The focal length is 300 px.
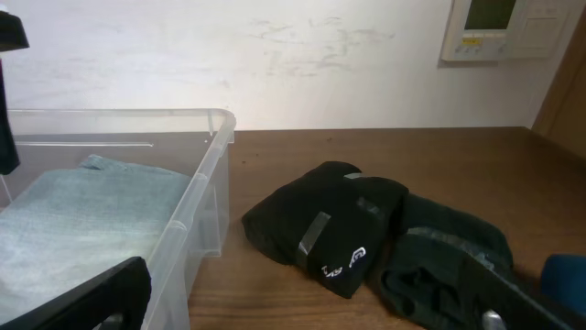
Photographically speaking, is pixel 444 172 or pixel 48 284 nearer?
pixel 48 284

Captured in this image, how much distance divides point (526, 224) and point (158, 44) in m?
0.631

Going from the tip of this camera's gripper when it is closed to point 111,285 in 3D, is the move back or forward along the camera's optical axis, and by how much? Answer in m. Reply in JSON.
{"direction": "back", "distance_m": 0.020}

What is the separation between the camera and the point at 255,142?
57.9 cm

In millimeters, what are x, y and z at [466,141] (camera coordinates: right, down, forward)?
(352, -45, 590)

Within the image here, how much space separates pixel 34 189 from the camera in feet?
0.994

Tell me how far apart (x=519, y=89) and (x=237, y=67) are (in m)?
0.578

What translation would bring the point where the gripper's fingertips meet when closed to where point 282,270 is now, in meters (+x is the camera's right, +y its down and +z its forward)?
(-0.008, 0.076, 0.212)

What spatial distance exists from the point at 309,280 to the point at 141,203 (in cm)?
18.8

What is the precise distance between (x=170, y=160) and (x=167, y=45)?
292 mm

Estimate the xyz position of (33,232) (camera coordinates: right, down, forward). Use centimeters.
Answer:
(-23.3, 6.2, 26.7)

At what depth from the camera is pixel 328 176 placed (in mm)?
381

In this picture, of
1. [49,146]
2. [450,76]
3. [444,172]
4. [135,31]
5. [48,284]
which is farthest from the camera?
[450,76]

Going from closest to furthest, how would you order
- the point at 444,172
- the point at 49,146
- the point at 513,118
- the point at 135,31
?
the point at 49,146, the point at 444,172, the point at 135,31, the point at 513,118

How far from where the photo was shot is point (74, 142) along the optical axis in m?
0.338

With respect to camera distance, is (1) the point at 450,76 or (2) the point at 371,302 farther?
(1) the point at 450,76

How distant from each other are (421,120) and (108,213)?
1.943 ft

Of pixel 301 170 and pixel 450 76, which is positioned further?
pixel 450 76

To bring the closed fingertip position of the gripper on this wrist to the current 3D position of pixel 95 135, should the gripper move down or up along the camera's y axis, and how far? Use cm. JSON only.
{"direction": "up", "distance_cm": 6.7}

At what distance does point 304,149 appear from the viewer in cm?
55.2

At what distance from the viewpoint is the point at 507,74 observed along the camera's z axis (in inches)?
23.35

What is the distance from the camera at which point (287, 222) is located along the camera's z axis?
307mm

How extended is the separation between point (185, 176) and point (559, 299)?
1.175 feet

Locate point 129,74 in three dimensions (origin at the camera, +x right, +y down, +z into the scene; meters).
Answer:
(-0.303, -0.168, 0.556)

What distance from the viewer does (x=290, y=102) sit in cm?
60.1

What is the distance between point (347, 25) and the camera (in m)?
0.534

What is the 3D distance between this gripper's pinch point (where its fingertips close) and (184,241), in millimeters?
103
